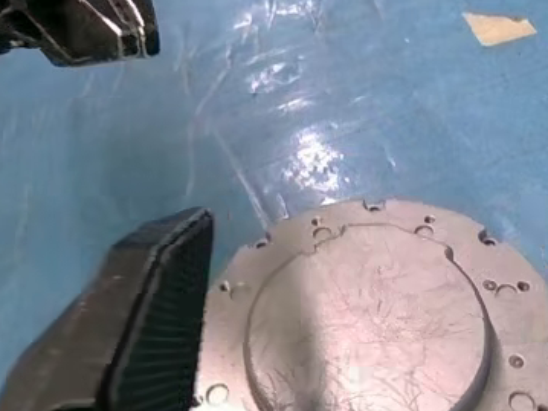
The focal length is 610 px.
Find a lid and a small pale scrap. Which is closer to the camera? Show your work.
Lid: at (371, 339), depth ≈ 13.5 cm
Small pale scrap: at (499, 31), depth ≈ 26.9 cm
Comparison: 13.5 < 26.9
Closer to the camera: lid
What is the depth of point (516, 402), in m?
0.128
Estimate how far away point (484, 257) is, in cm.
15.4
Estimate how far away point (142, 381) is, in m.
0.068
